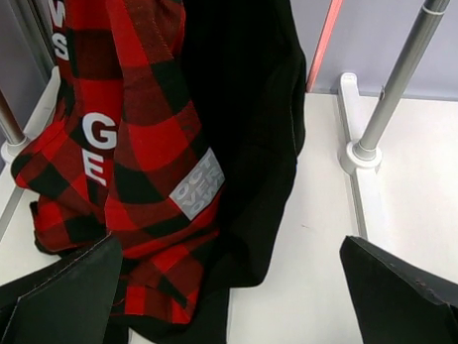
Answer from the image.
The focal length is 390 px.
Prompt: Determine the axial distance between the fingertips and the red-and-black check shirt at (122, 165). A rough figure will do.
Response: around 0.11m

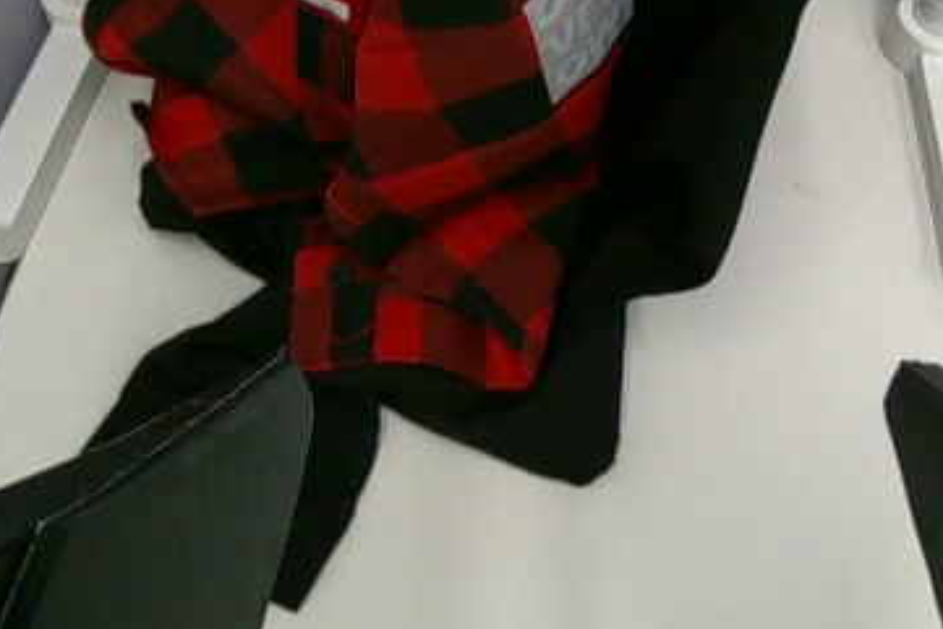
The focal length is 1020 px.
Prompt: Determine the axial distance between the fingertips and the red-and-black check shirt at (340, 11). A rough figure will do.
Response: around 0.24m

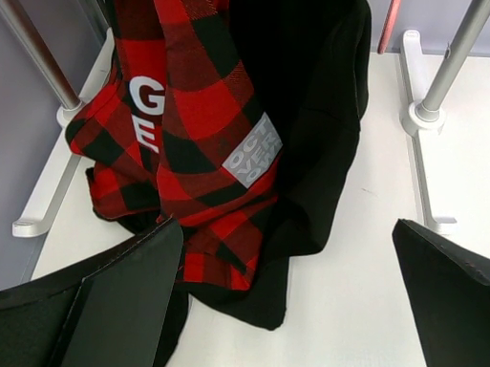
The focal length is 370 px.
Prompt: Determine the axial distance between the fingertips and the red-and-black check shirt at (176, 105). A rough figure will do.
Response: around 0.09m

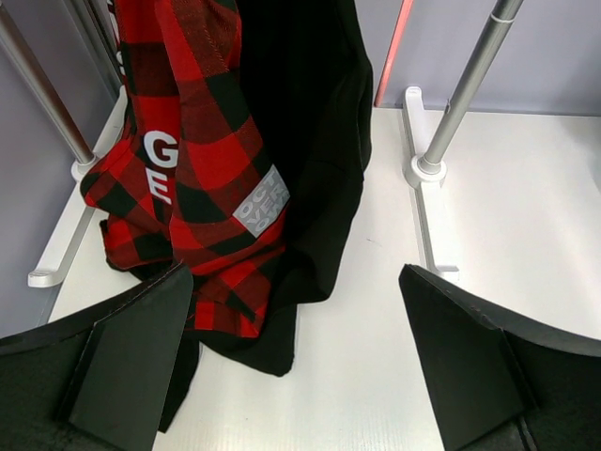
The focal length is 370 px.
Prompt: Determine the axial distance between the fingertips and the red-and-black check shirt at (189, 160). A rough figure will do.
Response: around 0.10m

